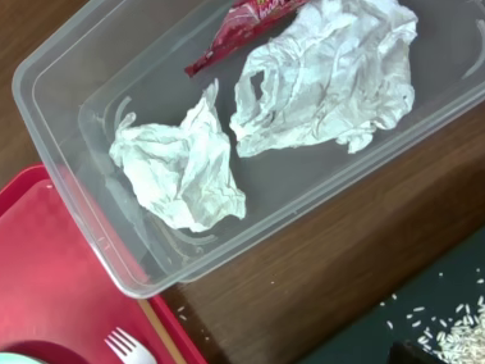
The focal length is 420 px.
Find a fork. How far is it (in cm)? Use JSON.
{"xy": [132, 353], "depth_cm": 36.2}
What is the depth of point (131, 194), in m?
0.361
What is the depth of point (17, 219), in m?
0.404
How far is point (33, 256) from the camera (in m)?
0.398
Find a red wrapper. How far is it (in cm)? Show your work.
Pixel: (241, 17)
Endpoints: (241, 0), (262, 31)
Size in the image = √((262 − 241)² + (31 − 0)²) = 37 px
True size ≈ 3.0 cm
Depth = focal length × true size ÷ size in the image = 420 × 3.0 ÷ 37 = 34.1 cm
